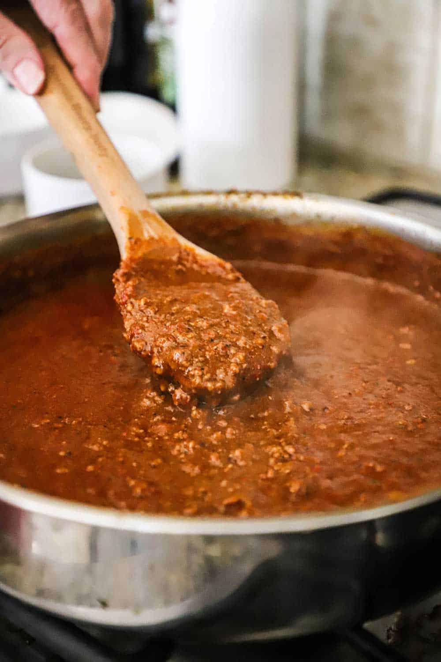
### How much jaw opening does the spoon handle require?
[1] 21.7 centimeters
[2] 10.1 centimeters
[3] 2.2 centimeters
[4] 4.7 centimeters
3

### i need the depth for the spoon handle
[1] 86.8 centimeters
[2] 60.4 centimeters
2

